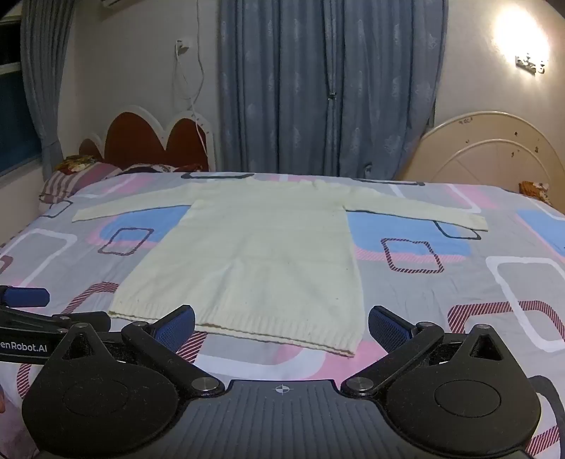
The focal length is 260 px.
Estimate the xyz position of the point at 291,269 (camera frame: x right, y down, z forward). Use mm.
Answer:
(14, 40, 428)

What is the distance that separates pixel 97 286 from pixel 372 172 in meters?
1.486

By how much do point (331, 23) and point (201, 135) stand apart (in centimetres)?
111.9

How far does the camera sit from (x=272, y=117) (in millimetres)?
1454

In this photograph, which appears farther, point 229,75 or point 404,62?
point 229,75

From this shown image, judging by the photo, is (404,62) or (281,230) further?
(404,62)

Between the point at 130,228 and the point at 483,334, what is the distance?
65.2 cm

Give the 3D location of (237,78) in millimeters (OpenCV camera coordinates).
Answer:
(-280, -1021, 1366)

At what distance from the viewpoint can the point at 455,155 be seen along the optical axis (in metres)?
1.384

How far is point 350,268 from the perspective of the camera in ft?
1.394

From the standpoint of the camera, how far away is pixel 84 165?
1462 mm

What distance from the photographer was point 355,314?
33.8 cm

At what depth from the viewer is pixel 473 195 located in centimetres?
67.3

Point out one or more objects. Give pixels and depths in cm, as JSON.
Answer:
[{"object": "cream knitted sweater", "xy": [254, 254], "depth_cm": 46.5}, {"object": "bed cover", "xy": [441, 299], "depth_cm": 35.1}, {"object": "cream round board", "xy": [494, 151], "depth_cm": 128.6}]

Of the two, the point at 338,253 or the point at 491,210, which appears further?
the point at 491,210

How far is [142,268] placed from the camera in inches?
16.71

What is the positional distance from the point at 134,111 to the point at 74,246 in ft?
5.392

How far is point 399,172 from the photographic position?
1.454 meters
